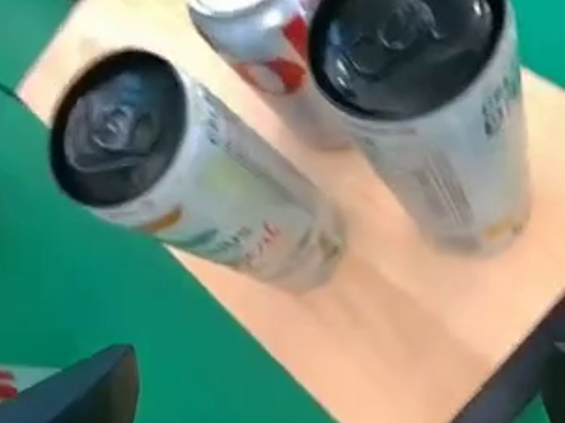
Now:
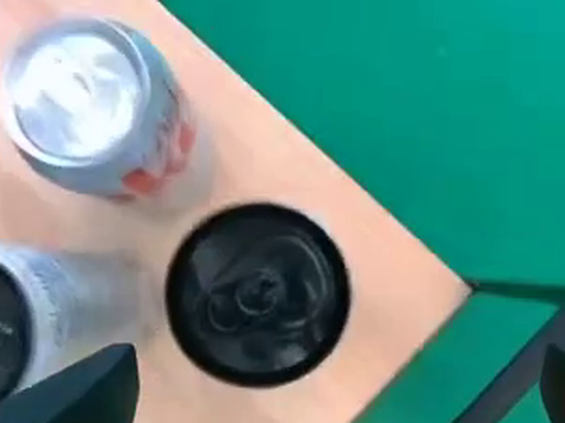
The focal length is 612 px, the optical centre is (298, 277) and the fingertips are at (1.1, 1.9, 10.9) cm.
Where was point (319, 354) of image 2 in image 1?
[475, 77]
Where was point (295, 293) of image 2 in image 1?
[445, 22]
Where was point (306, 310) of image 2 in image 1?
[458, 34]
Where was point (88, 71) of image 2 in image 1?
out of view
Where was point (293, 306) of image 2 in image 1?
[443, 34]
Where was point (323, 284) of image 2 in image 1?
[476, 7]
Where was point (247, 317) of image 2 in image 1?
[391, 54]
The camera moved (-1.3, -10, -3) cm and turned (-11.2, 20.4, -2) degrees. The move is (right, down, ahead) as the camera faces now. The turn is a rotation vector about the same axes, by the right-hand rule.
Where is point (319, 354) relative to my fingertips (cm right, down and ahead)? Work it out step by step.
Match in image 1: (475, 77)
Lens distortion: small
Without the rotation = (475, 77) rotated by (11.2, -20.4, 2) degrees = (266, -53)
Shift in y = -53 − 354 = -407 px
Pixels from centre = -53 − 277 = -330 px
Depth = (focal length × move down − pixels from centre × move ahead) ÷ shift = (612 × (-10) − (-330) × (-3)) ÷ (-407) = (-6120 − 990) ÷ (-407) = -7110 ÷ (-407) = 17.5 cm
Right of the camera = (x − centre x) × depth ÷ focal length = (319 − 298) × 17.5 ÷ 612 = 0.6 cm
Down from the camera = (y − centre y) × depth ÷ focal length = (354 − 277) × 17.5 ÷ 612 = 2.2 cm
From the fingertips = (right, down, depth) − fingertips = (0.6, 2.2, 17.5) − (1.1, 1.9, 10.9) = (-0.5, 0.3, 6.6) cm
Between the fingers? no
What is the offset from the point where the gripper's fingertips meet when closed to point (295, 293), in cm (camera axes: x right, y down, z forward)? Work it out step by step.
Match in image 1: (445, 22)
Lens distortion: small
Without the rotation = (445, 22) rotated by (11.2, -20.4, 2) degrees = (239, -123)
Shift in y = -123 − 293 = -416 px
Pixels from centre = -123 − 277 = -400 px
Depth = (focal length × move down − pixels from centre × move ahead) ÷ shift = (612 × (-10) − (-400) × (-3)) ÷ (-416) = (-6120 − 1200) ÷ (-416) = -7320 ÷ (-416) = 17.6 cm
Right of the camera = (x − centre x) × depth ÷ focal length = (295 − 298) × 17.6 ÷ 612 = -0.1 cm
Down from the camera = (y − centre y) × depth ÷ focal length = (293 − 277) × 17.6 ÷ 612 = 0.5 cm
From the fingertips = (right, down, depth) − fingertips = (-0.1, 0.5, 17.6) − (1.1, 1.9, 10.9) = (-1.2, -1.4, 6.7) cm
Between the fingers? no
